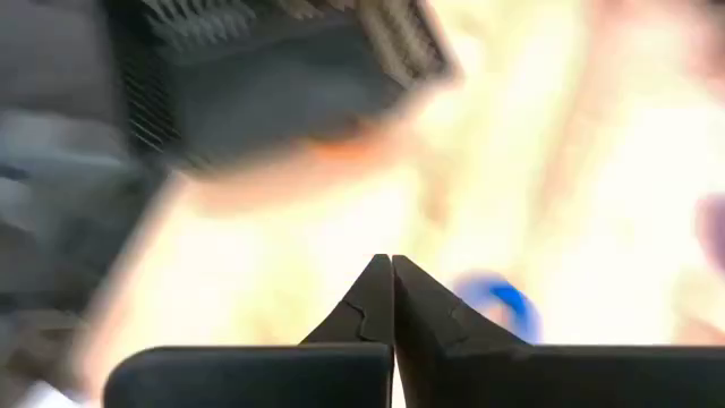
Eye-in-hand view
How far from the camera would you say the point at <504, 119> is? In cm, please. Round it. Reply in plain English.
The point at <504, 119> appears at a camera distance of 25 cm.
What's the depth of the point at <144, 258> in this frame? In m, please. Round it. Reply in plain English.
The point at <144, 258> has a depth from the camera of 0.20 m.
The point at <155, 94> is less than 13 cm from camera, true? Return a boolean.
False
